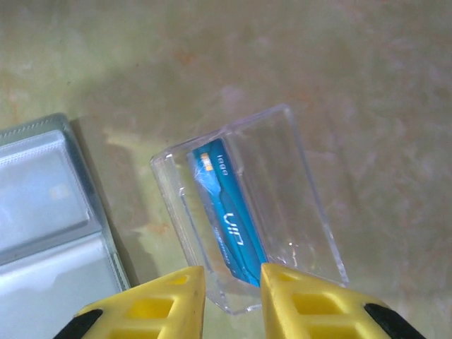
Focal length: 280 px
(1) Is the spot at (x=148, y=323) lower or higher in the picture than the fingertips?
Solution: Lower
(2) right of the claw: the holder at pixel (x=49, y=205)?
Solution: No
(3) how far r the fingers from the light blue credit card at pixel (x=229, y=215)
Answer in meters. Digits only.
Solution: 0.065
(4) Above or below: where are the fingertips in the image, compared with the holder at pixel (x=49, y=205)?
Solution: Below
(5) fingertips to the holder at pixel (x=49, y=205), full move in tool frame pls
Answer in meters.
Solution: left 0.116, then down 0.022, then forward 0.080
